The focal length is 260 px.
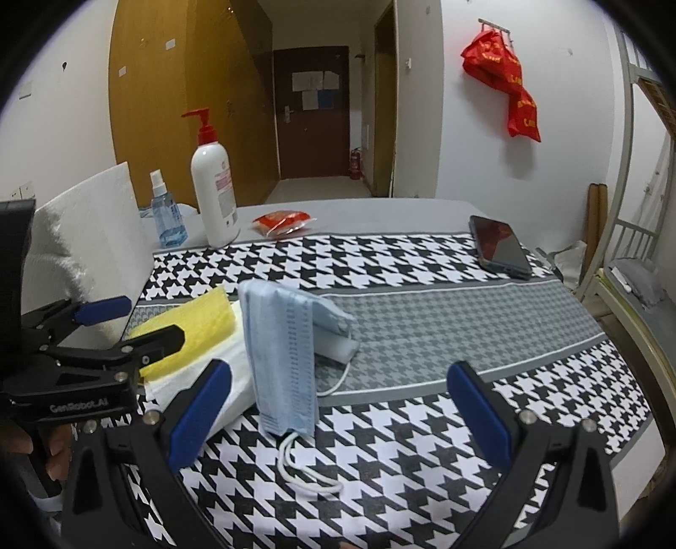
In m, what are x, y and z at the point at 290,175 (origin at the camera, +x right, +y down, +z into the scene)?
(-0.725, -1.660, 3.561)

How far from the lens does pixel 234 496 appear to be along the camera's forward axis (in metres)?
0.104

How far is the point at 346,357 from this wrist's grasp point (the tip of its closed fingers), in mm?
53

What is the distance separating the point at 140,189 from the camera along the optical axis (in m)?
1.147

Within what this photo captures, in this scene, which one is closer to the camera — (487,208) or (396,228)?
(396,228)

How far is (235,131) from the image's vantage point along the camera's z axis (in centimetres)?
166.8

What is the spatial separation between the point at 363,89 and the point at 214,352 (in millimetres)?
3647

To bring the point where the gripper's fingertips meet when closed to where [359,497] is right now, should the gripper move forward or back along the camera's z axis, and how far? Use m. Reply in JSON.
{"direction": "back", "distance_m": 0.021}

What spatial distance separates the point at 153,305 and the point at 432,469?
1.011ft

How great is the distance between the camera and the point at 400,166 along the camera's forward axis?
1715 mm

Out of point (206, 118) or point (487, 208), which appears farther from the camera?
point (487, 208)

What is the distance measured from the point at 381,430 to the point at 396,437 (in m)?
0.011

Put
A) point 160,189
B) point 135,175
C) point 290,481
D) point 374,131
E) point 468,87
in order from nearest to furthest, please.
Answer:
point 290,481 < point 160,189 < point 468,87 < point 135,175 < point 374,131

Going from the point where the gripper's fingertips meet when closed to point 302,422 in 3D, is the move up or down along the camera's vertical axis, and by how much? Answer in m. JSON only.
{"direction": "down", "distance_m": 0.041}

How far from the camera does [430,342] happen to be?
199 mm

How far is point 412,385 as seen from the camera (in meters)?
0.168

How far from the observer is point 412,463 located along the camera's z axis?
0.403ft

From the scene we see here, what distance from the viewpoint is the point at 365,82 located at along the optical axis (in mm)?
2477

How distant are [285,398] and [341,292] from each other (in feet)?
0.454

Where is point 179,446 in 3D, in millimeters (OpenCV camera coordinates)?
(-50, 50, 58)

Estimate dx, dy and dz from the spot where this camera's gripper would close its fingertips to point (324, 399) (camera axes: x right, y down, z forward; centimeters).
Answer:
(-1.0, 3.9, 3.3)

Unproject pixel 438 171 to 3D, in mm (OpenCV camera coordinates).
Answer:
(495, -577, 1128)

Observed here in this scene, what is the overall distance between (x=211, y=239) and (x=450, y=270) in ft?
1.029

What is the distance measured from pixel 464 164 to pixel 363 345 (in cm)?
128.0

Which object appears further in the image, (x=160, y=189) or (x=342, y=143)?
(x=342, y=143)

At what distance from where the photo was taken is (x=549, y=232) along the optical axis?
4.354 ft

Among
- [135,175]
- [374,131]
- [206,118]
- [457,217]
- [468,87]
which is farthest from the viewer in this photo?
[374,131]
